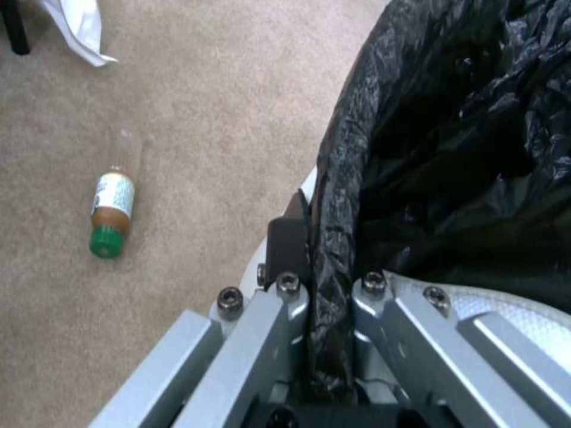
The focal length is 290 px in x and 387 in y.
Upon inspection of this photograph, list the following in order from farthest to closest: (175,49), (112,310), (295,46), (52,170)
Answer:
(295,46) > (175,49) > (52,170) > (112,310)

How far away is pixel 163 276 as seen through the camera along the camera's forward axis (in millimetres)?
443

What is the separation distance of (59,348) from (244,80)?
1.800 feet

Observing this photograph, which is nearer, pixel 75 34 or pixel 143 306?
pixel 143 306

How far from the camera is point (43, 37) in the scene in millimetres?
547

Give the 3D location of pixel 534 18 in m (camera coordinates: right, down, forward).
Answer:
(0.123, -0.072, 0.143)

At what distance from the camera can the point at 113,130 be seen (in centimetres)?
52.0

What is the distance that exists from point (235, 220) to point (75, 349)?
0.27 m

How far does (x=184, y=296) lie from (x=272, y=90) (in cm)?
46.4

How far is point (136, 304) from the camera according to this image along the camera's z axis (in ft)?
1.35

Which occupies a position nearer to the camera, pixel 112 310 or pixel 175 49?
pixel 112 310

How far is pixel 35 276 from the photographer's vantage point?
38.2 centimetres

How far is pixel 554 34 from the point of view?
14.4 centimetres

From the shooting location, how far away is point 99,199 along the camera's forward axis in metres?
0.41

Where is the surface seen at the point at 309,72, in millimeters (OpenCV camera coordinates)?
(71, -308, 848)

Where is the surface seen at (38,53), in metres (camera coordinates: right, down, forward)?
(-0.453, -0.220, 0.530)

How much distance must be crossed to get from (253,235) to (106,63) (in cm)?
39.6

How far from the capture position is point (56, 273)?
0.39 m

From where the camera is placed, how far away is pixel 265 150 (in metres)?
0.64

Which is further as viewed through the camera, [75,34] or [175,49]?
[175,49]

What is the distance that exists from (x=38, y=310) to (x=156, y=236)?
160 millimetres

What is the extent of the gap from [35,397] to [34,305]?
0.280 ft

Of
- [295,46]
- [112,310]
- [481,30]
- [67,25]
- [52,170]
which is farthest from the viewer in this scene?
[295,46]
